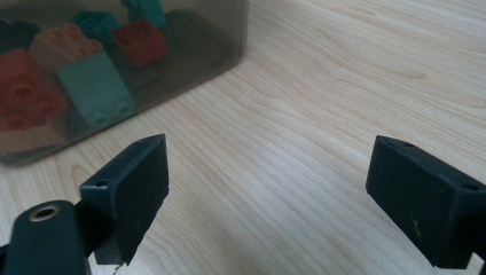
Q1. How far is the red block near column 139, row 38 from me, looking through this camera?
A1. 0.144 meters

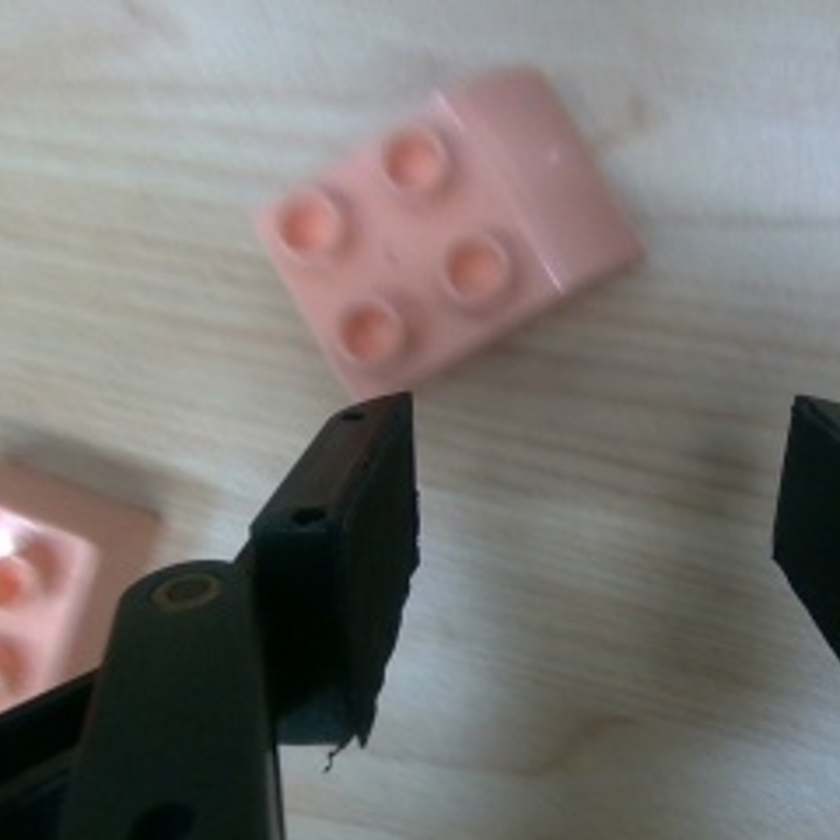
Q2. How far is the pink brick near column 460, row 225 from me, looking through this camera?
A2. 0.120 meters

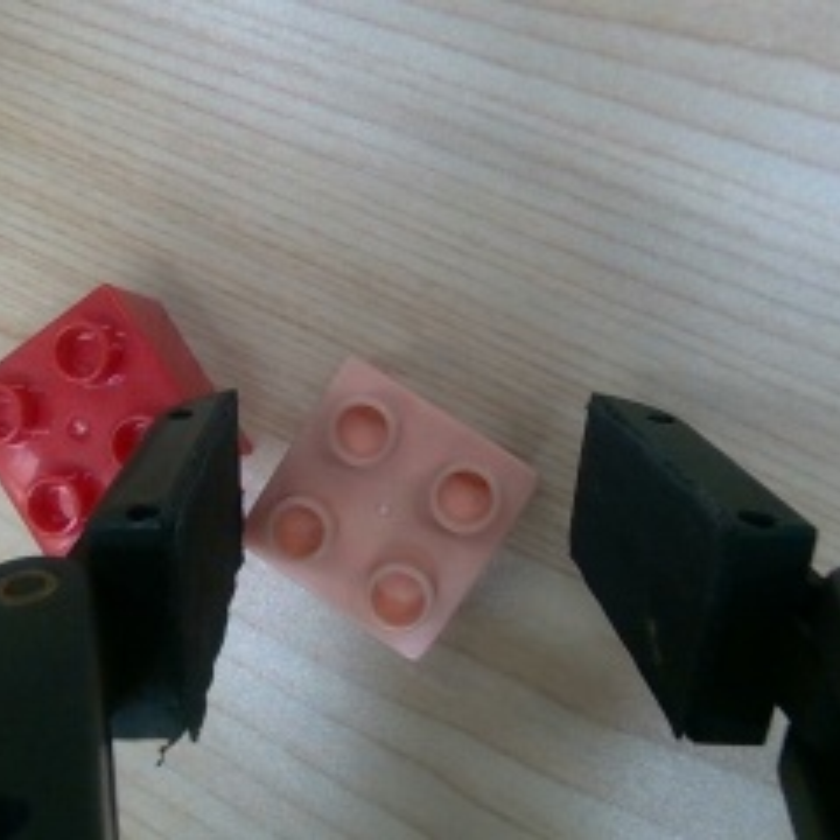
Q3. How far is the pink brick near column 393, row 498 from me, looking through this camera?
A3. 0.106 meters

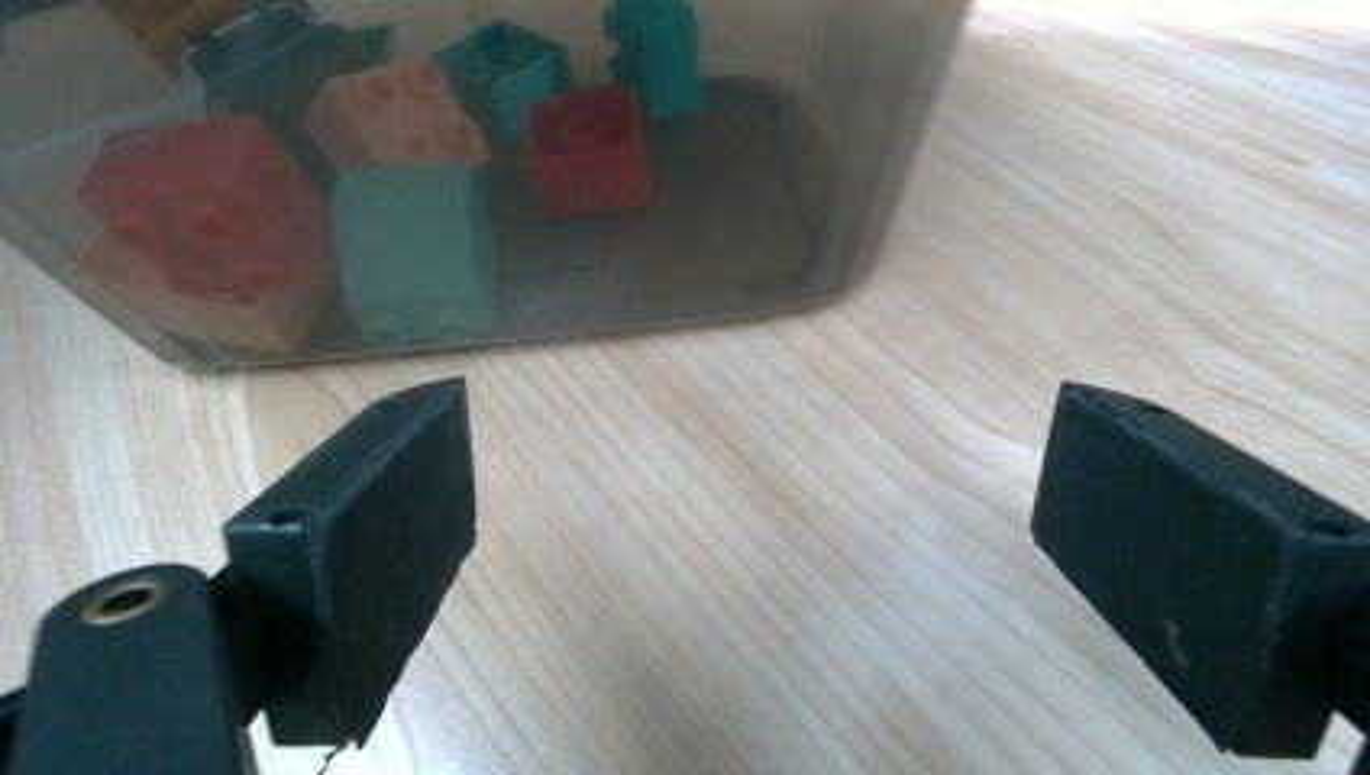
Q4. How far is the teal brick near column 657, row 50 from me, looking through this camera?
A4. 0.117 meters

